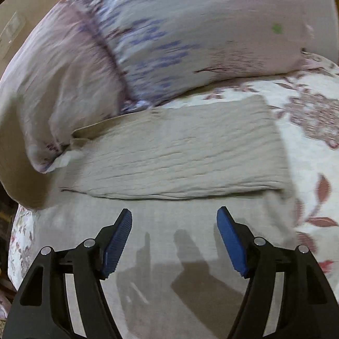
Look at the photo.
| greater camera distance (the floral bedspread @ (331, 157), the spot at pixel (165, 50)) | The spot at pixel (165, 50) |
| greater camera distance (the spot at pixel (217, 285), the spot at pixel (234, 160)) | The spot at pixel (234, 160) |
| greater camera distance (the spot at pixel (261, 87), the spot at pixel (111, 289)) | The spot at pixel (261, 87) |
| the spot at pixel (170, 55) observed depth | 24.9 cm |
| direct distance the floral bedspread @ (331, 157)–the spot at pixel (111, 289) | 28.5 cm |
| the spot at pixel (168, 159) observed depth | 23.8 cm |
